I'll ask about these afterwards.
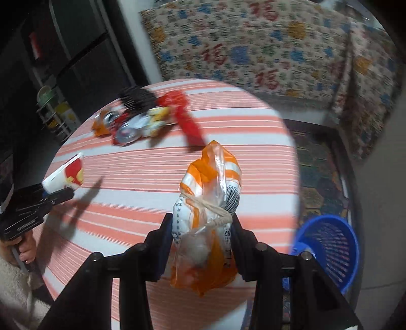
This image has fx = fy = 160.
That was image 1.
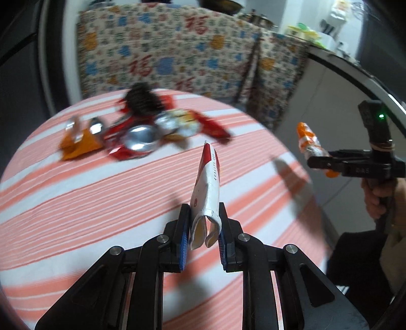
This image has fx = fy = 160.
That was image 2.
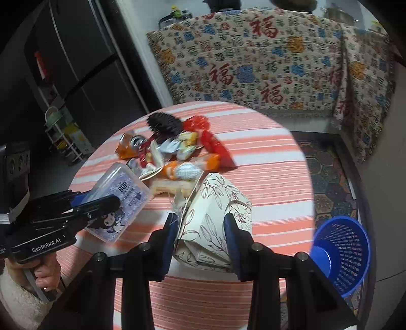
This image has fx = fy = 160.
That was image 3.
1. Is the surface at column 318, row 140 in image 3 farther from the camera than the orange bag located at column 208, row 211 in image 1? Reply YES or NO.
YES
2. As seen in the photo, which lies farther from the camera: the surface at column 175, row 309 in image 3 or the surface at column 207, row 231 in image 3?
surface at column 175, row 309 in image 3
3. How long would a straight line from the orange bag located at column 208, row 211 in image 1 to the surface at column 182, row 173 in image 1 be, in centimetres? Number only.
11.5
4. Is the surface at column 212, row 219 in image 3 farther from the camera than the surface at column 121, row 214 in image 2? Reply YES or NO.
NO
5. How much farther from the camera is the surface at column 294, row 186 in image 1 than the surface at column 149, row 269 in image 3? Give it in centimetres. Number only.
11.2
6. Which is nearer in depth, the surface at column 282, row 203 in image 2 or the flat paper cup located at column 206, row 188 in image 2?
flat paper cup located at column 206, row 188 in image 2
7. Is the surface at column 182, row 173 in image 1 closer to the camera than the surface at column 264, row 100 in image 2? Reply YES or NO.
YES
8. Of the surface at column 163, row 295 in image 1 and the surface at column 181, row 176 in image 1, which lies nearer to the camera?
surface at column 163, row 295 in image 1
